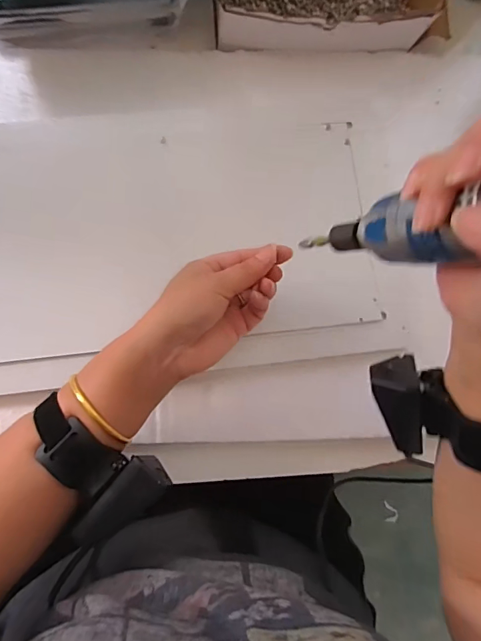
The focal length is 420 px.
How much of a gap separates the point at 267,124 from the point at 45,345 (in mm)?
305

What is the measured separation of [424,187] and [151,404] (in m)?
0.224

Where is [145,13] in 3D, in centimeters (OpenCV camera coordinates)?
(-9.8, -31.6, 41.5)

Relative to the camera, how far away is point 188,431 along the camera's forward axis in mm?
389

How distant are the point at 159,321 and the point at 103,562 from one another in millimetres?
241

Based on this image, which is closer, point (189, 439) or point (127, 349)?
point (127, 349)

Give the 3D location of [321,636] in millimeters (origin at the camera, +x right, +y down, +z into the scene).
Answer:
(43, 172, 242)

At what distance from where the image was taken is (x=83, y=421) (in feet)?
0.931

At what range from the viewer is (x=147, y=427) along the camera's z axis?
0.383 metres

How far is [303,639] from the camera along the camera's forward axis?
0.240 meters

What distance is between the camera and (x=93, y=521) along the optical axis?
288 millimetres

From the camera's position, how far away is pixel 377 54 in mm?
465

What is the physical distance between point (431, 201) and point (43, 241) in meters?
0.336

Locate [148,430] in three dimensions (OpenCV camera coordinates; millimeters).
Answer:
(-85, 100, 383)

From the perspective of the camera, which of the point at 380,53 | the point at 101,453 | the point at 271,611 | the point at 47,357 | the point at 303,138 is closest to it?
the point at 271,611

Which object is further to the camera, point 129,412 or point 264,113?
point 264,113

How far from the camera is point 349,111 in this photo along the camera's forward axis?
434mm

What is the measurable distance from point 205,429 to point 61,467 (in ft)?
0.473

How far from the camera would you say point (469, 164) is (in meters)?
0.167

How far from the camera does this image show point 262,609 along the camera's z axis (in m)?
0.260

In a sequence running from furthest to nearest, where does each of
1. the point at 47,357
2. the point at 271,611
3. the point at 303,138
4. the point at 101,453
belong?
1. the point at 303,138
2. the point at 47,357
3. the point at 101,453
4. the point at 271,611

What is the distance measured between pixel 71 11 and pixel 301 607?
545 mm

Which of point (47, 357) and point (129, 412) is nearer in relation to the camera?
point (129, 412)
